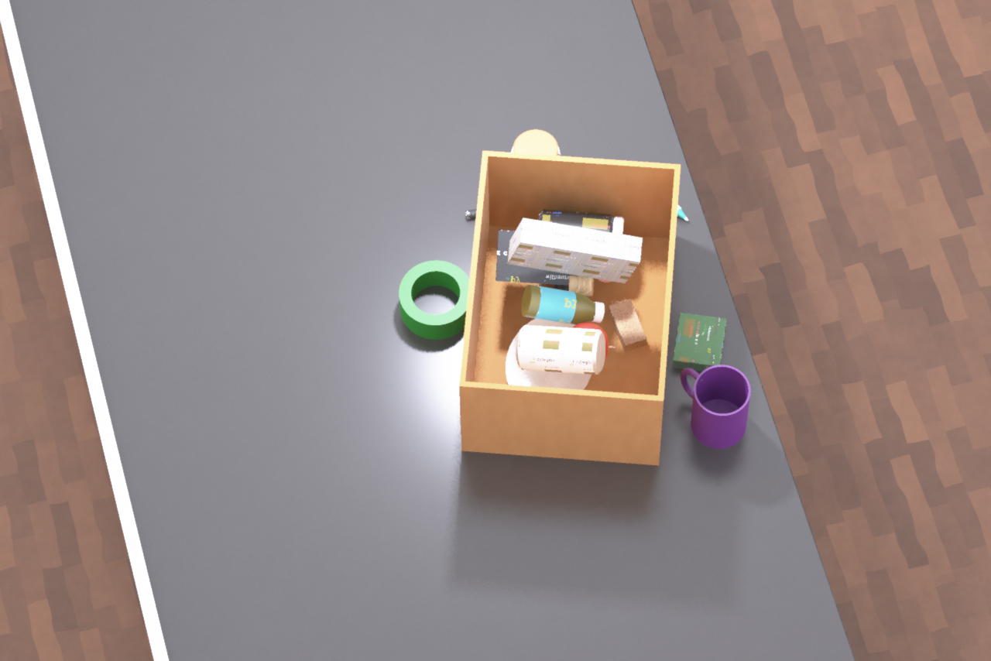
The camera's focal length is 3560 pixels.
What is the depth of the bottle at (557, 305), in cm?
551.4
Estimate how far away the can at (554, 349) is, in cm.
524.0
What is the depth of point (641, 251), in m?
5.563
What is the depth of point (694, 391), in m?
5.325
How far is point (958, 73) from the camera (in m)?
6.498
